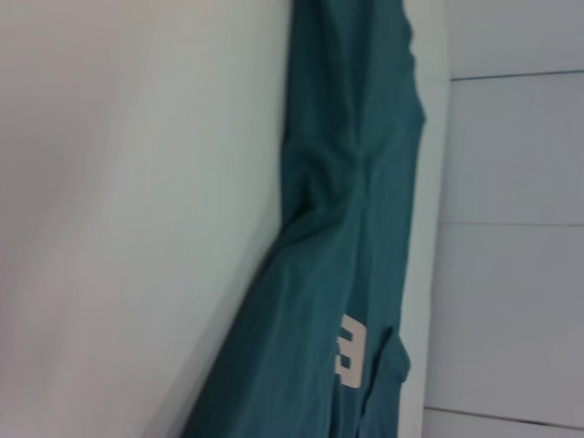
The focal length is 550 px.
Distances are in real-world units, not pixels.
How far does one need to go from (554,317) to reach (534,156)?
35.9 centimetres

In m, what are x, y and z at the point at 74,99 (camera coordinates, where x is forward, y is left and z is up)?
(0.164, 0.062, 0.036)

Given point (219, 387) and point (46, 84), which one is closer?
point (46, 84)

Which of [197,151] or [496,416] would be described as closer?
[197,151]

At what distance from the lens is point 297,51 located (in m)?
0.33

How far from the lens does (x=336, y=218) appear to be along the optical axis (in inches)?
12.74

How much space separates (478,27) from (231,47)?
1111mm

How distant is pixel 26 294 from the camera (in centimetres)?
14.9

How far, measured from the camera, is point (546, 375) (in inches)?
37.99

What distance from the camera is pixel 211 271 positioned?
0.791ft

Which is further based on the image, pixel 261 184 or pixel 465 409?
pixel 465 409

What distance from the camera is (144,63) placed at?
195 mm

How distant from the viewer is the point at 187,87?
0.727ft

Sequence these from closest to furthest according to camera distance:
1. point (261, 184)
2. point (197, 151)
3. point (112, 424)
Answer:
point (112, 424) → point (197, 151) → point (261, 184)

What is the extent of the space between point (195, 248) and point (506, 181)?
1.08 metres

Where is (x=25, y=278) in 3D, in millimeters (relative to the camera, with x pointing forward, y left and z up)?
(149, 69, -15)

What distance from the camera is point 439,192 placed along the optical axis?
1.19m

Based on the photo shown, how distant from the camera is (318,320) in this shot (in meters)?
0.33

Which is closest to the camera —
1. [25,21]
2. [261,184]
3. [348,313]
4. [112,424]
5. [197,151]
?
[25,21]

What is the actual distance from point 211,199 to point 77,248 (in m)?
0.08

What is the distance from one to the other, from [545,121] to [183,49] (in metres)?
1.18

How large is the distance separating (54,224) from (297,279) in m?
0.15

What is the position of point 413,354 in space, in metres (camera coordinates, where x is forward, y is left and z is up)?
(0.849, -0.194, -0.201)
